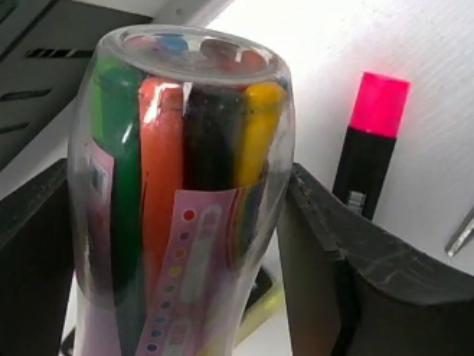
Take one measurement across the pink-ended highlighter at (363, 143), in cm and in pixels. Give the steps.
Physical size ≈ 2.8 cm
Opposite edges: (344, 138), (393, 151)
Apparent size = √((393 − 344)² + (151 − 138)²) = 51 px
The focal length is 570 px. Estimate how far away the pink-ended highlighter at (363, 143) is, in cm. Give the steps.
Distance = focal length × physical size ÷ apparent size = 570 × 2.8 ÷ 51 = 31.3 cm
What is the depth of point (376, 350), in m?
0.065
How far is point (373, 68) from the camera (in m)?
0.324
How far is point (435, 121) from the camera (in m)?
0.319
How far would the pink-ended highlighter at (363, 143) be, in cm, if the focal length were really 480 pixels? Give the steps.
Distance = focal length × physical size ÷ apparent size = 480 × 2.8 ÷ 51 = 26.4 cm
